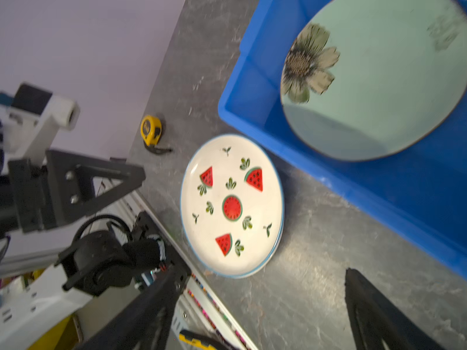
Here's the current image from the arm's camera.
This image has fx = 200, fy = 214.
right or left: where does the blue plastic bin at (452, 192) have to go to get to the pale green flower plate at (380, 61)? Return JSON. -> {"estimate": "left"}
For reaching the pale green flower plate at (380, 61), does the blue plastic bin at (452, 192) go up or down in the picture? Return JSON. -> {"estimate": "up"}
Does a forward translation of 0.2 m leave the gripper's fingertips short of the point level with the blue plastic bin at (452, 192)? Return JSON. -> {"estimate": false}
